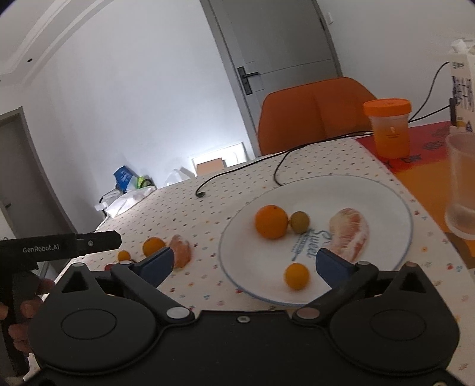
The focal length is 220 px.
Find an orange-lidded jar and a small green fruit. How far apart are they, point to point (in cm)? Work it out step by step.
Orange-lidded jar: at (389, 130), depth ≈ 33.2 cm
Small green fruit: at (300, 221), depth ≈ 25.1 cm
Gap in the image plane ≈ 25.2 cm
Depth gap = 33.2 - 25.1 = 8.1 cm
Distance = sqrt(gap in the image plane^2 + depth gap^2) = sqrt(25.2^2 + 8.1^2) = 26.5 cm
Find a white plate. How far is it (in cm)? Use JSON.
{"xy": [386, 193], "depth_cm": 21.6}
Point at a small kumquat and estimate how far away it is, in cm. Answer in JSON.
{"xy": [297, 276], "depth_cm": 18.3}
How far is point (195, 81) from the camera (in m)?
1.572
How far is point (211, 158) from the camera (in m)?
1.842
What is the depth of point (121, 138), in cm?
182.1
